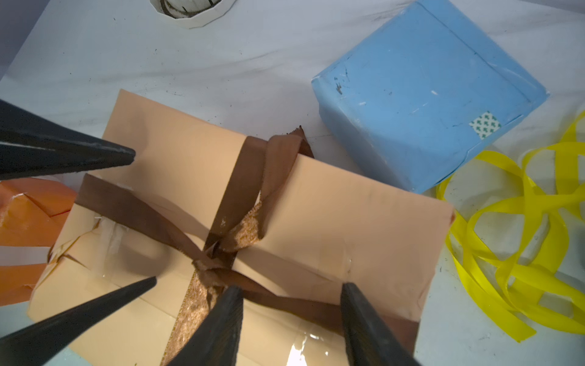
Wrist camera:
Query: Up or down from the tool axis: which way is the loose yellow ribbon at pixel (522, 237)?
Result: down
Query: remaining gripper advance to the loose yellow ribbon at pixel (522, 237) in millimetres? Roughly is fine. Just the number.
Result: 84
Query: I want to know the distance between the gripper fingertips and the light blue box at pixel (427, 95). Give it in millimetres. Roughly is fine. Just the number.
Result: 182
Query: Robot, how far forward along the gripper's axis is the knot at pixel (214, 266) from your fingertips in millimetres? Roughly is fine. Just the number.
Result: 23
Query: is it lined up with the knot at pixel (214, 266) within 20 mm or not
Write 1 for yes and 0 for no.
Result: 0
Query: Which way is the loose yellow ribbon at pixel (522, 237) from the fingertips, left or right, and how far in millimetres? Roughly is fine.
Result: 213 right
